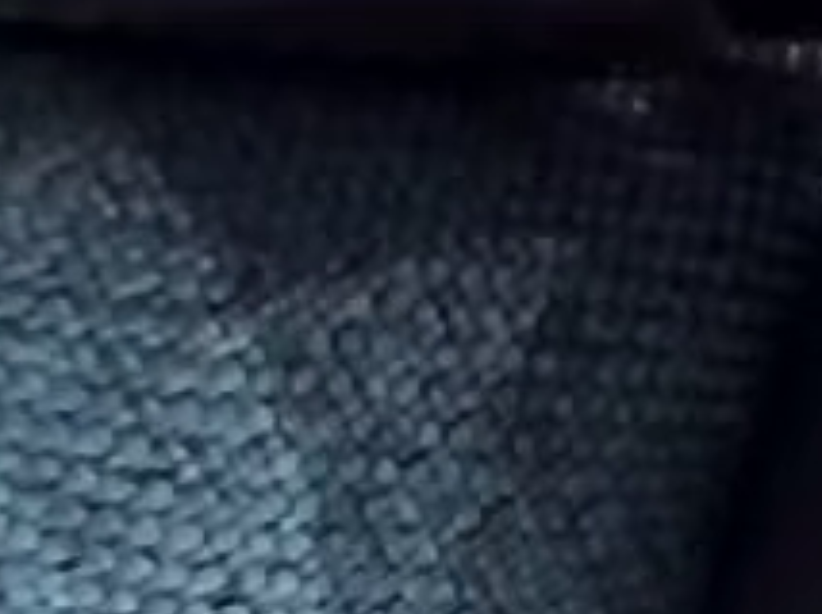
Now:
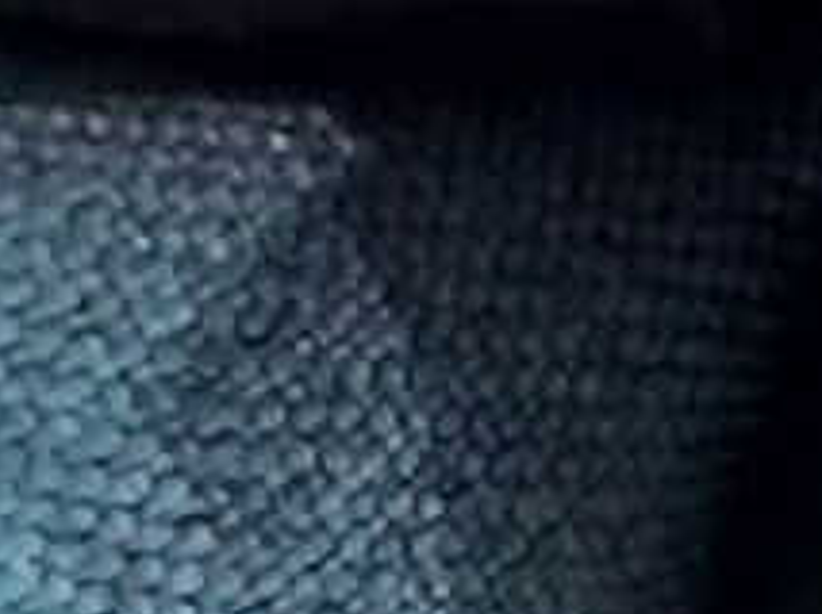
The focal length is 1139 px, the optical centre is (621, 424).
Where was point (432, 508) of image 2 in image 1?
moved
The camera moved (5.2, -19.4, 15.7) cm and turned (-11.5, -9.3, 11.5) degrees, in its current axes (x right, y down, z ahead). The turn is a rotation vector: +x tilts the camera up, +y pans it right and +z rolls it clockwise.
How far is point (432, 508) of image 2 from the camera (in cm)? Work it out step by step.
Same point in image 1: it moved, so can't triangulate
Depth ≈ 5.8 cm
